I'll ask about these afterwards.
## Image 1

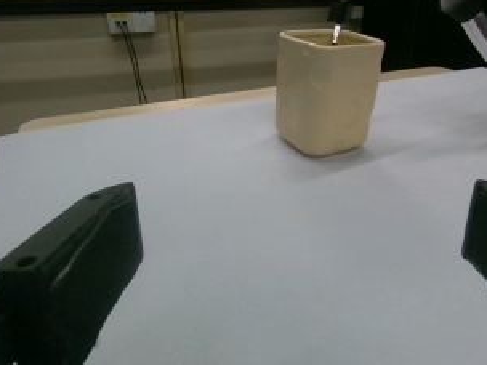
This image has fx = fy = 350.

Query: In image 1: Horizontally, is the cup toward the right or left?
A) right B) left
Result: A)
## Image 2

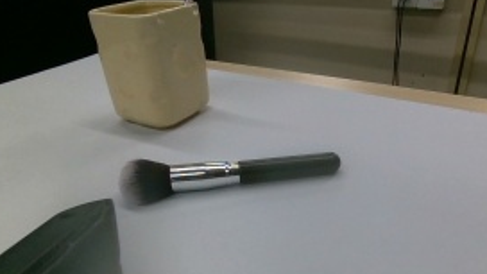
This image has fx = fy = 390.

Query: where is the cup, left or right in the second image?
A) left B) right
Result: A)
